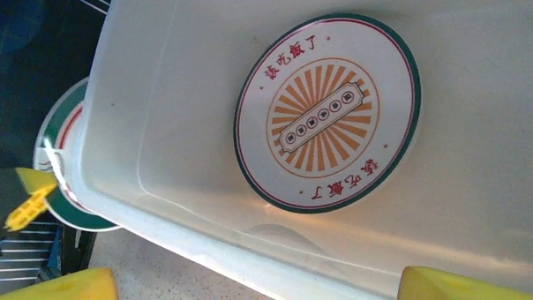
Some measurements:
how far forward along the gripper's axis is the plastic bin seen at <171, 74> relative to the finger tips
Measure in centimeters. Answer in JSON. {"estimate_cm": 24.4}
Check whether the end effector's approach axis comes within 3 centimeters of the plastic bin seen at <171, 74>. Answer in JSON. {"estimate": false}
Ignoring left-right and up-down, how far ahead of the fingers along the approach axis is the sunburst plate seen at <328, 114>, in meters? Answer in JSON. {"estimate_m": 0.223}
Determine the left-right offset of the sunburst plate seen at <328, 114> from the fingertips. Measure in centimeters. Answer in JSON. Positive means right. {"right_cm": 6.5}
